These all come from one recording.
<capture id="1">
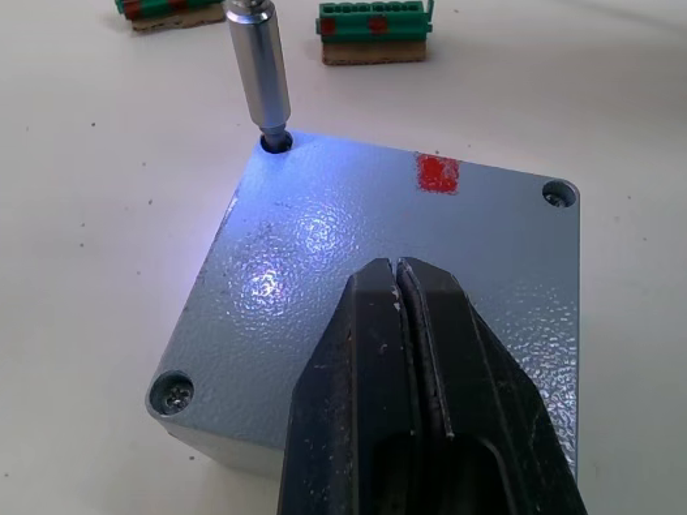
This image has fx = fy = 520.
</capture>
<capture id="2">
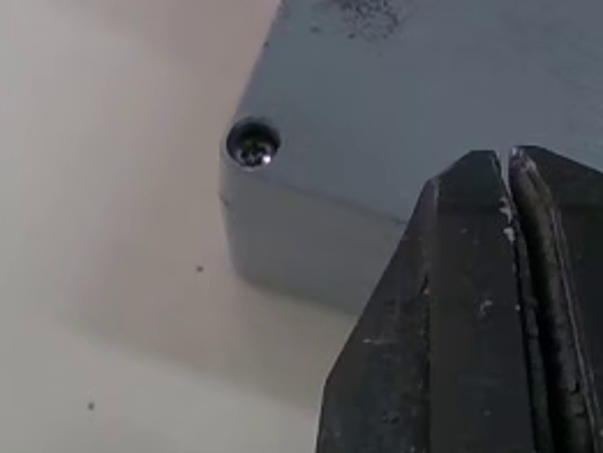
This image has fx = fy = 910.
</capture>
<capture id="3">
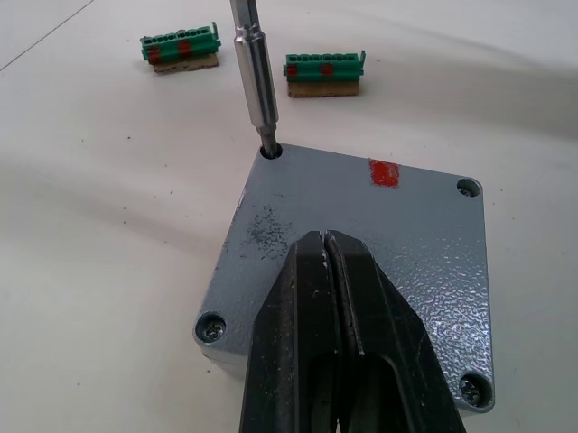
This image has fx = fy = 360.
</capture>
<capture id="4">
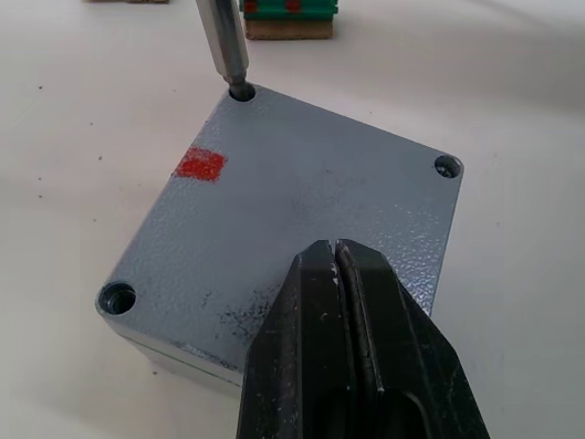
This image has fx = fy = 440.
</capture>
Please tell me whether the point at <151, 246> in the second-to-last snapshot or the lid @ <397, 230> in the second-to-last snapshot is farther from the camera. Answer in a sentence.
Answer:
Comparing the point at <151, 246> in the second-to-last snapshot with the lid @ <397, 230> in the second-to-last snapshot, the object at greater depth is the point at <151, 246> in the second-to-last snapshot.
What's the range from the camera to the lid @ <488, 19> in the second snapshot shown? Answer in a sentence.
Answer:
The lid @ <488, 19> in the second snapshot shown is at a depth of 0.143 m.
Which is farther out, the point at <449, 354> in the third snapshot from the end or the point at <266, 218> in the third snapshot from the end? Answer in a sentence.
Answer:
Of the point at <449, 354> in the third snapshot from the end and the point at <266, 218> in the third snapshot from the end, the one farther from the camera is the point at <266, 218> in the third snapshot from the end.
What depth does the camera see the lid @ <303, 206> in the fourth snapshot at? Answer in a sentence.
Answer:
As far as I can tell, the lid @ <303, 206> in the fourth snapshot is 0.111 m from the camera.
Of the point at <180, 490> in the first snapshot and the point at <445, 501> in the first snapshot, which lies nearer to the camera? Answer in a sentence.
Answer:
Looking at the point at <180, 490> in the first snapshot and the point at <445, 501> in the first snapshot, what sits nearer the lens is the point at <445, 501> in the first snapshot.
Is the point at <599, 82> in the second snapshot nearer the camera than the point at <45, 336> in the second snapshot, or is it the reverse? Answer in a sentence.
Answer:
Of the two, the point at <599, 82> in the second snapshot and the point at <45, 336> in the second snapshot, the one nearest the camera is the point at <599, 82> in the second snapshot.
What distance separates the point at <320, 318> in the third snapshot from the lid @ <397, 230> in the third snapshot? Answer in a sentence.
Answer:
Going straight from the point at <320, 318> in the third snapshot to the lid @ <397, 230> in the third snapshot covers 0.055 m.
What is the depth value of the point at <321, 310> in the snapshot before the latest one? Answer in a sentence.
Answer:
The point at <321, 310> in the snapshot before the latest one has a depth from the camera of 0.064 m.
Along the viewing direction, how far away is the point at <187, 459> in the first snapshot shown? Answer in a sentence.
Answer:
The z-distance from the camera to the point at <187, 459> in the first snapshot shown is 0.139 m.
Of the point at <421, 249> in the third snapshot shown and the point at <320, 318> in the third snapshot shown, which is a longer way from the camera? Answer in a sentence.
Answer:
From the camera's viewpoint, the farther of the point at <421, 249> in the third snapshot shown and the point at <320, 318> in the third snapshot shown is the point at <421, 249> in the third snapshot shown.
